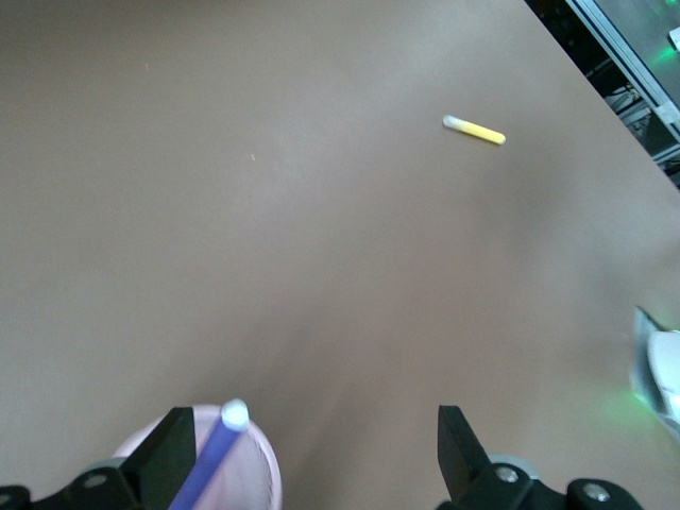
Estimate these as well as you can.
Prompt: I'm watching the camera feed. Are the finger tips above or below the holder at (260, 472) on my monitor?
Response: Above.

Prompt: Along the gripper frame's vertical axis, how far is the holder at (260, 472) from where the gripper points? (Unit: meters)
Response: 0.084m down.

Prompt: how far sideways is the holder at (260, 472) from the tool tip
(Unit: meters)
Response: 0.043m to the left.

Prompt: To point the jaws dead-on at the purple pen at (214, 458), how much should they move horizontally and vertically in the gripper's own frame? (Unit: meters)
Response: 0.053m to the left and 0.037m down.

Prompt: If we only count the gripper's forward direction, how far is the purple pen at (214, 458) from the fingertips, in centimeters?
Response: About 3.2cm.

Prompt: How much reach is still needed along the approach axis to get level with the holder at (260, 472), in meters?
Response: About 0.094m.

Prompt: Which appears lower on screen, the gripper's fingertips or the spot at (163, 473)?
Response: The spot at (163, 473).

